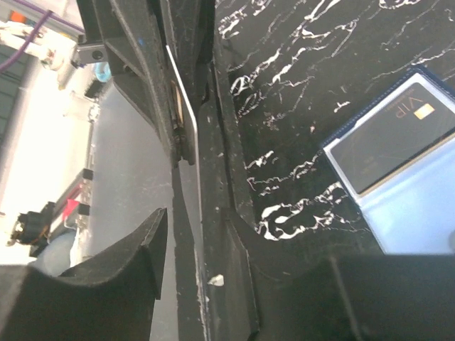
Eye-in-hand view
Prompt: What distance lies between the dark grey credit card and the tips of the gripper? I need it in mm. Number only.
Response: 199

